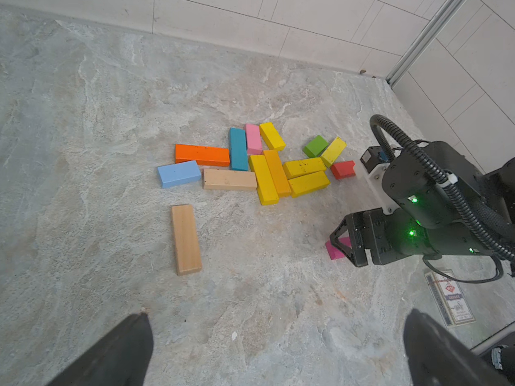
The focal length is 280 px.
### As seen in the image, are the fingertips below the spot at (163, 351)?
no

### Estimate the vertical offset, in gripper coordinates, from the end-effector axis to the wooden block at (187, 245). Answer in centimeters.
down by 16.3 cm

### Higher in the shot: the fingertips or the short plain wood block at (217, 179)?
the short plain wood block at (217, 179)

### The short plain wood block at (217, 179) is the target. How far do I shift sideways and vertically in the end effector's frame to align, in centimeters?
left by 9.8 cm; down by 12.9 cm

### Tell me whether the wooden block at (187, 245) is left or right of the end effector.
left

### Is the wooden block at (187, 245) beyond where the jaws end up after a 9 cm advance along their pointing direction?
yes

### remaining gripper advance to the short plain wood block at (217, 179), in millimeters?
around 319 mm

